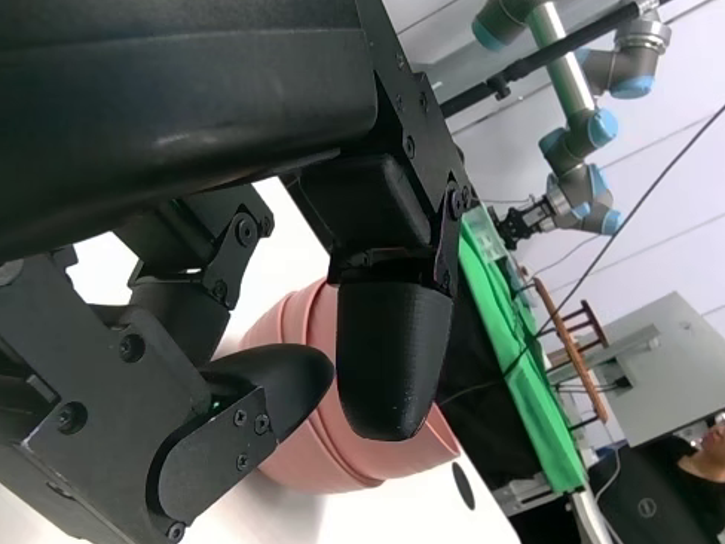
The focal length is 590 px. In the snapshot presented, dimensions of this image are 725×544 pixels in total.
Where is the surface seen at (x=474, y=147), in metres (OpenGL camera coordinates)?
(0.398, 0.439, -2.078)

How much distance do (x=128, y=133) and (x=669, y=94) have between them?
2.339 m

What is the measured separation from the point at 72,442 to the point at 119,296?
0.719 ft

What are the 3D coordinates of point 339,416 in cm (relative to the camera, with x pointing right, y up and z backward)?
(-1.0, -6.7, -27.2)

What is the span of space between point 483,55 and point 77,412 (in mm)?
1845

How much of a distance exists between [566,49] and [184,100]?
962 millimetres

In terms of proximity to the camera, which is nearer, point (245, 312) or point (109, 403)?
point (109, 403)

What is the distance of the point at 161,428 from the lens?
3.76 inches

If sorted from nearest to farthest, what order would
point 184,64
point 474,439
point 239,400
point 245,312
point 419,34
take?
1. point 184,64
2. point 239,400
3. point 245,312
4. point 474,439
5. point 419,34

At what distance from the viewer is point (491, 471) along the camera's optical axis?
118.3cm

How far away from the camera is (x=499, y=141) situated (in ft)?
6.777

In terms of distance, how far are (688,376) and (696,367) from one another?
0.034 metres

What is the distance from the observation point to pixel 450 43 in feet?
6.615

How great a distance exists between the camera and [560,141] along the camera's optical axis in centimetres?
138.3

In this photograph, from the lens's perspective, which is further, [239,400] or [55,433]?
[239,400]

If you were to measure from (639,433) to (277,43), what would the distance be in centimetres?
165.8

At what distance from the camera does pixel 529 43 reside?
1.718 m

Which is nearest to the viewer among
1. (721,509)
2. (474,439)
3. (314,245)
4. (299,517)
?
(299,517)

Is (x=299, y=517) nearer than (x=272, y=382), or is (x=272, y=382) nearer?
(x=272, y=382)

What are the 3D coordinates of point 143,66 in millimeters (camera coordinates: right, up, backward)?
(-24, 22, -65)

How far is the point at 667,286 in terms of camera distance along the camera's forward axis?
7.467ft

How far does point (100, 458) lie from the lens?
0.085 m

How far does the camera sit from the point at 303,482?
0.961ft
